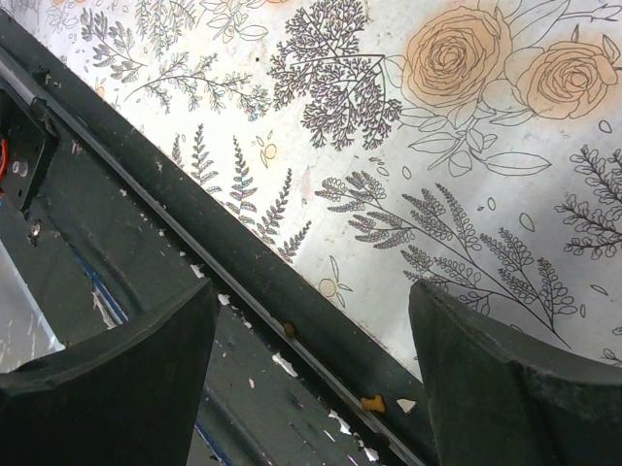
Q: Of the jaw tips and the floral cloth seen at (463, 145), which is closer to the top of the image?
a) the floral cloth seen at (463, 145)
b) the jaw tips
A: a)
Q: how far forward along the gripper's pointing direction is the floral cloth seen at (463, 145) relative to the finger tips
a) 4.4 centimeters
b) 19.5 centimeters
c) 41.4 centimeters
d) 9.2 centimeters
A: a)
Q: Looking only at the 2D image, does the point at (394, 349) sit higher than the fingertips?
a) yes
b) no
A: b)
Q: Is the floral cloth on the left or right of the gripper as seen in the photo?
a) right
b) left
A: a)
